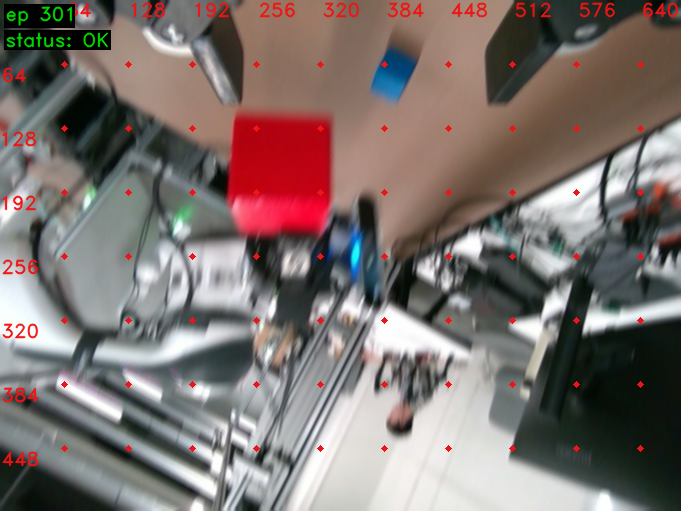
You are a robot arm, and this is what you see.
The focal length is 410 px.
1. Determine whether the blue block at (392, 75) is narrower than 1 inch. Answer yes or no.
No.
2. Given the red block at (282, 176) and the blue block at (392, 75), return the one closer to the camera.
The red block.
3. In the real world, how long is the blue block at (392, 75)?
About 2.9 inches.
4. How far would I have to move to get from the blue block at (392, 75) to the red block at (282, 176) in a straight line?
About 16.1 inches.
